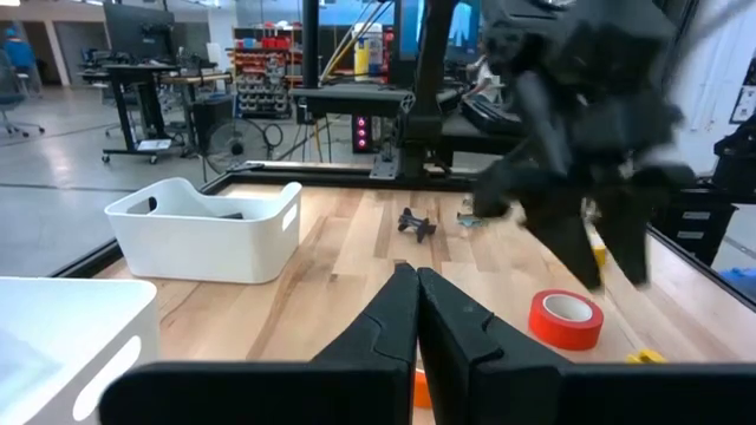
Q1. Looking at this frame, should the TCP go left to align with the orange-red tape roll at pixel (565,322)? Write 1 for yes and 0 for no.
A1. 0

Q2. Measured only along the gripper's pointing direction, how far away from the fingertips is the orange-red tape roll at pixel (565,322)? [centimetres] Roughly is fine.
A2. 21 cm.

